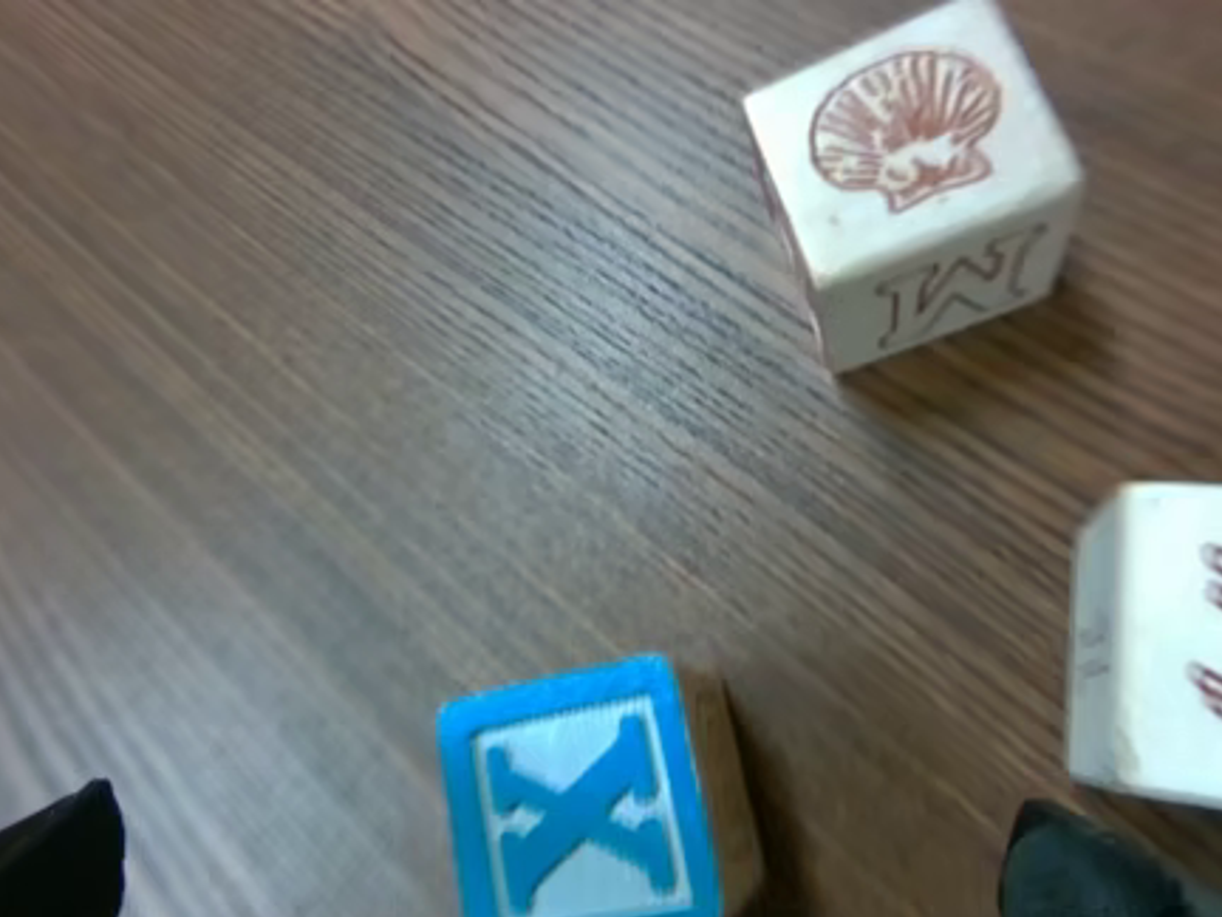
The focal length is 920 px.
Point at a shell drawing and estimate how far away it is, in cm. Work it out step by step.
Location: (900, 125)
Edges: (817, 165), (998, 93)
Size in pixels = sqrt((998 - 817)**2 + (165 - 93)**2) = 195 px
True size ~ 2.1 cm
Distance = focal length * true size / size in pixels = 920 * 2.1 / 195 = 9.9 cm
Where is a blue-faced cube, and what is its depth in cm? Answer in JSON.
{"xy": [606, 844], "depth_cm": 10.0}
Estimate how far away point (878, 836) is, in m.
0.118
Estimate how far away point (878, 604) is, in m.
0.124
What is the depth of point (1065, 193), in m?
0.100
